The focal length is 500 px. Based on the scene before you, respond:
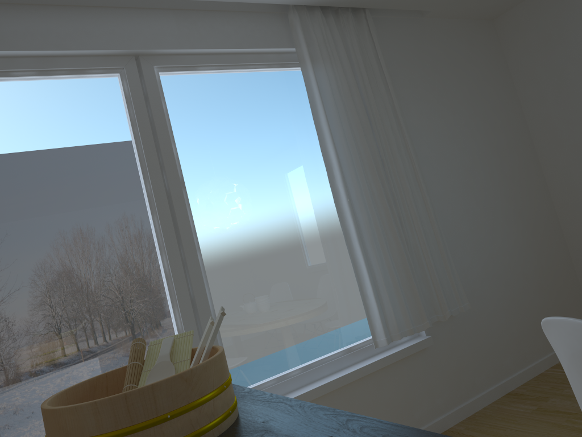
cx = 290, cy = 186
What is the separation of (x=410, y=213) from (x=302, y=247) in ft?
2.48

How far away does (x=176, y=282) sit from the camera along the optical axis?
249 cm

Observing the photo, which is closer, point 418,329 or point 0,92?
point 0,92

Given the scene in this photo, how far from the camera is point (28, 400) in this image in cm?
211

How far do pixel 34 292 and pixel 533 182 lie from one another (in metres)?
3.58

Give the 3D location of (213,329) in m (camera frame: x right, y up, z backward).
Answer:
(-0.19, -0.34, -1.21)

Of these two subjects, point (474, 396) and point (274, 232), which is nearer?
point (274, 232)

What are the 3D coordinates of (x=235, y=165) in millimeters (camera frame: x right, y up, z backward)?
(-313, 121, -2845)

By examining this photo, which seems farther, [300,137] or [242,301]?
[300,137]

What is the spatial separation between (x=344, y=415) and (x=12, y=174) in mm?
1993

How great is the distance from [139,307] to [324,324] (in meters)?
1.05

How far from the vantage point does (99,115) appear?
8.32ft

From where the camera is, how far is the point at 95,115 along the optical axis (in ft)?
8.30

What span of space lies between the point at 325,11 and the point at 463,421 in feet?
8.88

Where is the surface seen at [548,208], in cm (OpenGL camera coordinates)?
(206, -17, -402)

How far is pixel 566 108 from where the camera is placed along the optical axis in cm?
386

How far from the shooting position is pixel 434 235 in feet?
10.7

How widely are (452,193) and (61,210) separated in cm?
249

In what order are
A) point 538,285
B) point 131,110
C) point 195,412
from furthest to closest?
1. point 538,285
2. point 131,110
3. point 195,412

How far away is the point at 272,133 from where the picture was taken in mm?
3018

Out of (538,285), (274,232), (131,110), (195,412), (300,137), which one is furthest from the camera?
(538,285)

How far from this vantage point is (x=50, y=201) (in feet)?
7.65

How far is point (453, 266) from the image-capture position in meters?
3.26
